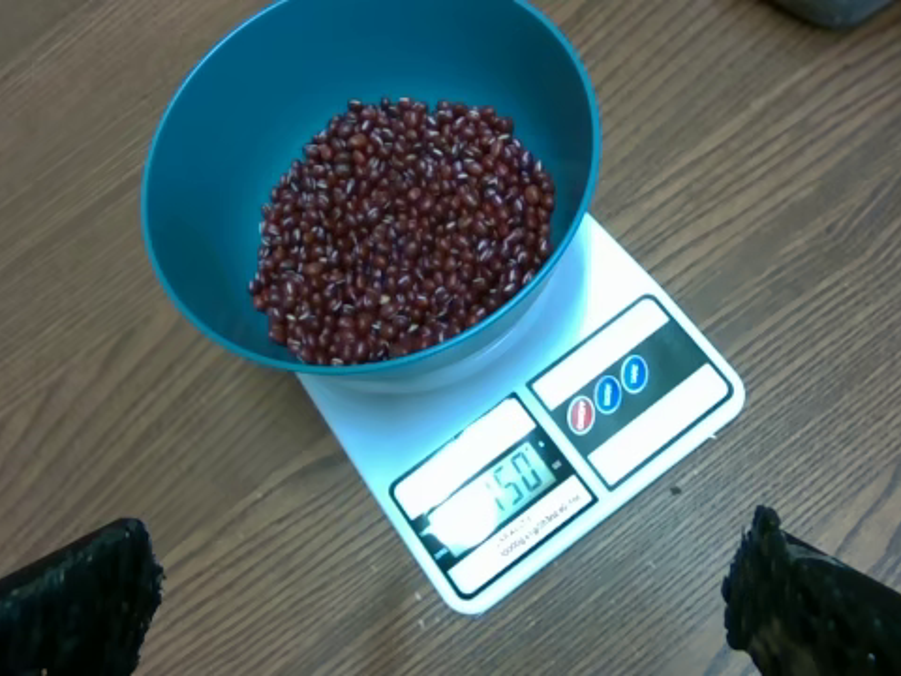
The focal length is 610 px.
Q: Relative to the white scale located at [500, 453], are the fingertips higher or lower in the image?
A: In the image, the fingertips appear lower than the white scale located at [500, 453].
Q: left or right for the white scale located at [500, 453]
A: Right, I think.
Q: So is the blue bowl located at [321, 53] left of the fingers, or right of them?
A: Left, no doubt.
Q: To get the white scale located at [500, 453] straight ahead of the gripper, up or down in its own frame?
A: It's down.
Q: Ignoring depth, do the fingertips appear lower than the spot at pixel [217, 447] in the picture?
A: Yes.
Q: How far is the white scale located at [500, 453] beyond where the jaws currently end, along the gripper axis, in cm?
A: Roughly 13.8 cm.
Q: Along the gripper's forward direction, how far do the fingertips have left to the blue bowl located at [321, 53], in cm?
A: It's 21.8 cm.
